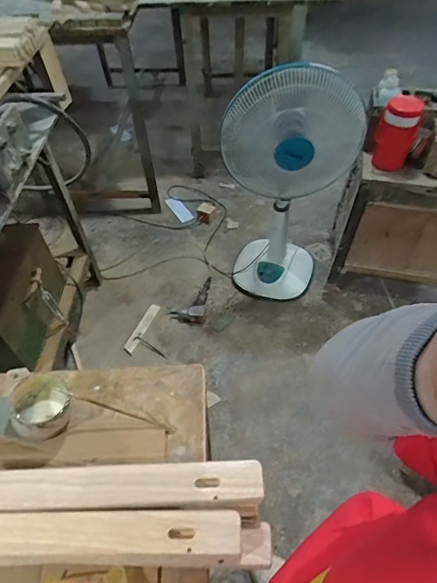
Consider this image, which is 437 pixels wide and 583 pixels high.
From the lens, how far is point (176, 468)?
47.8 cm

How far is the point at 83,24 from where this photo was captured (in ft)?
5.523

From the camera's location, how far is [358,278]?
184.0 cm

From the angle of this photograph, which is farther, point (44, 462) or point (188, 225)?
point (188, 225)

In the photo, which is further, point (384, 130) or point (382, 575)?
point (384, 130)

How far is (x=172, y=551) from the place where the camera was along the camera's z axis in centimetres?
42.8

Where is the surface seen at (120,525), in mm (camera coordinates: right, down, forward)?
(-108, 256, 443)

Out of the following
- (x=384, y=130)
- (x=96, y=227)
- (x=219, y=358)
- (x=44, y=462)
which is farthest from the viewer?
(x=96, y=227)

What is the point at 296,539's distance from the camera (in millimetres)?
1218

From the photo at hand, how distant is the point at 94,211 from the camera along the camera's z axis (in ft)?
7.421

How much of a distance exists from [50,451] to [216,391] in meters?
0.970

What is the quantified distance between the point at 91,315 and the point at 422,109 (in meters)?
1.537

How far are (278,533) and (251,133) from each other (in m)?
1.282

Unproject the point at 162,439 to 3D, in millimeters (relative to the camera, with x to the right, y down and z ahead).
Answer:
(-82, 216, 591)

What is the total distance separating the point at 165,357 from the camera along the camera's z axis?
1639 millimetres

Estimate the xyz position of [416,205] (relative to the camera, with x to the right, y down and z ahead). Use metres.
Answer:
(0.707, -0.307, 1.447)

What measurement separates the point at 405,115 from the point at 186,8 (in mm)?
1358

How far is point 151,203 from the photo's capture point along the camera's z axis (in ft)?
7.287

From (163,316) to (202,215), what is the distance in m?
0.713

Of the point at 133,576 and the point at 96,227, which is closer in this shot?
the point at 133,576

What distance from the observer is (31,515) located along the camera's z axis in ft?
1.481

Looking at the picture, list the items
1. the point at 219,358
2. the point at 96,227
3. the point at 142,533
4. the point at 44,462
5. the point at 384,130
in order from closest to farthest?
the point at 142,533 → the point at 44,462 → the point at 384,130 → the point at 219,358 → the point at 96,227

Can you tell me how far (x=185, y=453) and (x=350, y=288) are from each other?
4.688 ft
